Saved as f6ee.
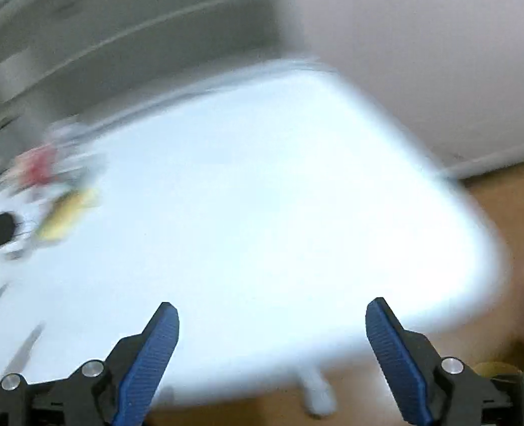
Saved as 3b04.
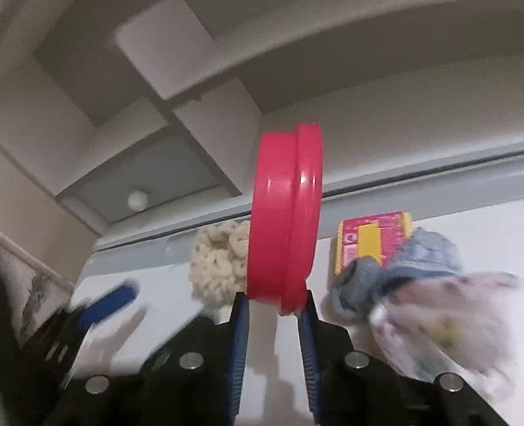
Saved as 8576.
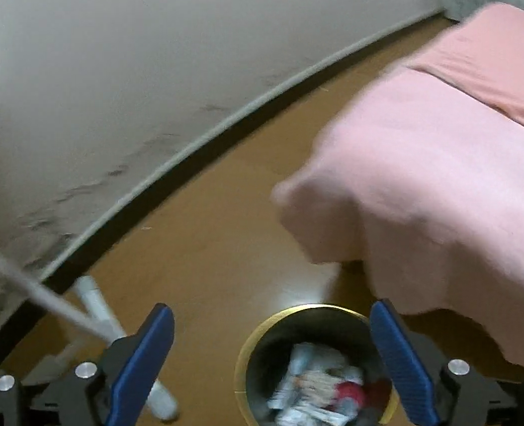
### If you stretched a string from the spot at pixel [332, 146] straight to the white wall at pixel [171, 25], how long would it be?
64.5 centimetres

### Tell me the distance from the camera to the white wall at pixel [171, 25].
73.6 centimetres

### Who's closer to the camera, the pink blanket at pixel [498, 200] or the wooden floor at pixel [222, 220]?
the pink blanket

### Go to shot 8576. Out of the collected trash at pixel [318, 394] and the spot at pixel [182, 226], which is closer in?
the collected trash at pixel [318, 394]

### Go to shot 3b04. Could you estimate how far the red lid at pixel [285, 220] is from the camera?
9.5 centimetres

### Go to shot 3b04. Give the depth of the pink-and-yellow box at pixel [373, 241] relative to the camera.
19.6 centimetres

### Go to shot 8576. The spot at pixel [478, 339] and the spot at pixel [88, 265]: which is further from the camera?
the spot at pixel [88, 265]

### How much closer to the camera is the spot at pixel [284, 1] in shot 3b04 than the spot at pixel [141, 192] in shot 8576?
68.9 centimetres

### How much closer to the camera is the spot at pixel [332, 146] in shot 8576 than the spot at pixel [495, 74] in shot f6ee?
29.7 centimetres

